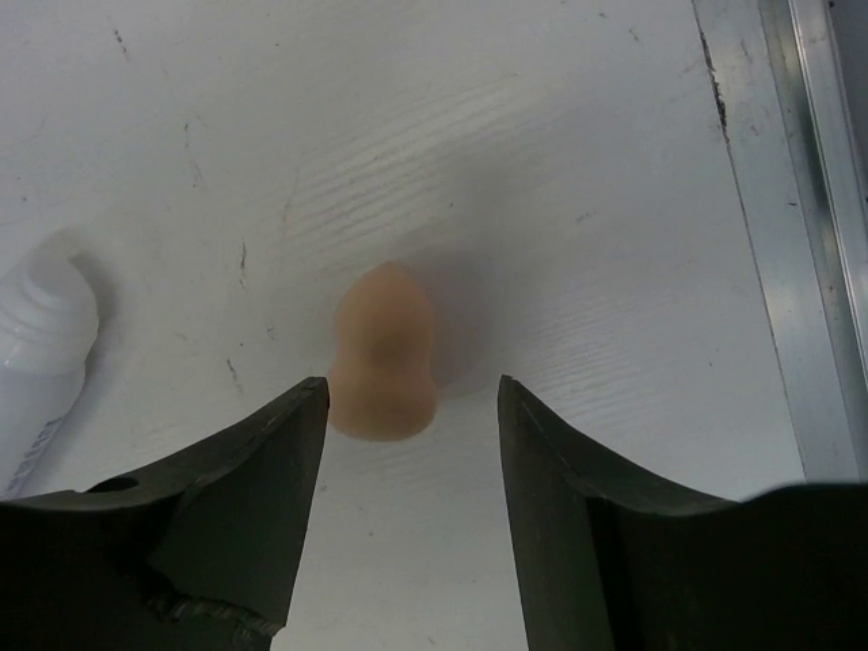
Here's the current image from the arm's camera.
The arm's lateral step to align the jaws with the tan egg-shaped sponge is 0.4 inches left.
